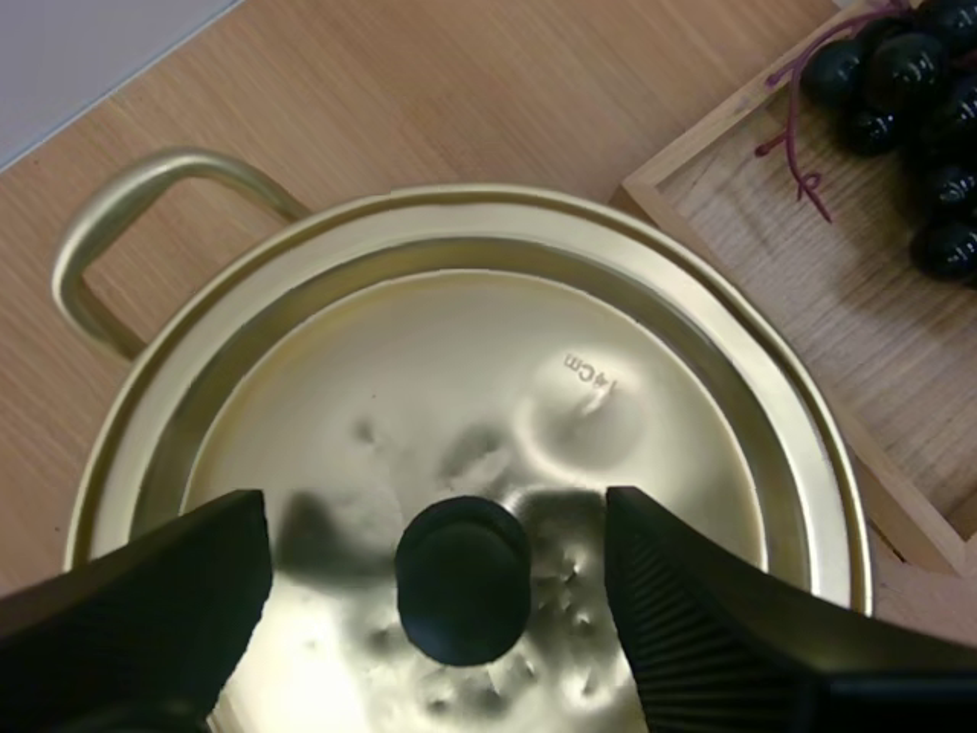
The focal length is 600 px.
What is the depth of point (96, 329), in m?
0.125
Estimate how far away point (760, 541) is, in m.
0.131
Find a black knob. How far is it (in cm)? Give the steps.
Location: (461, 578)
Edge pixels: (396, 581), (530, 581)
Size in pixels = 530 - 396 = 134 px
Physical size ~ 2.3 cm
Distance = focal length * physical size / size in pixels = 600 * 2.3 / 134 = 10.3 cm
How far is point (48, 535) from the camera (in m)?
0.194
